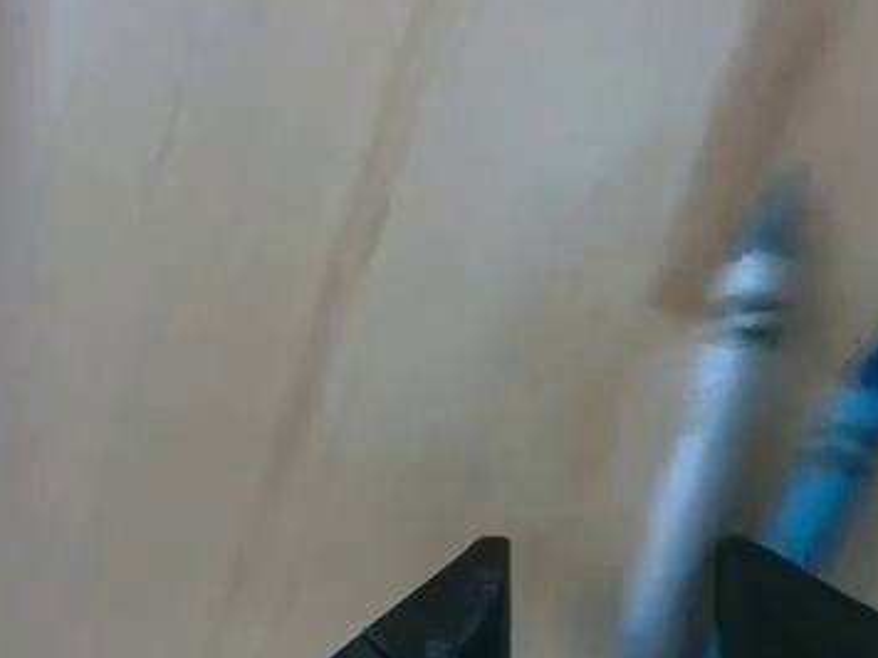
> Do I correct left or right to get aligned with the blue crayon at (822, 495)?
Right, judging by the image.
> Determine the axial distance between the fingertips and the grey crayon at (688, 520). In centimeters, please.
0.6 cm forward.
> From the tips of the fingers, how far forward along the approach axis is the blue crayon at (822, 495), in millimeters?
About 6 mm, forward only.
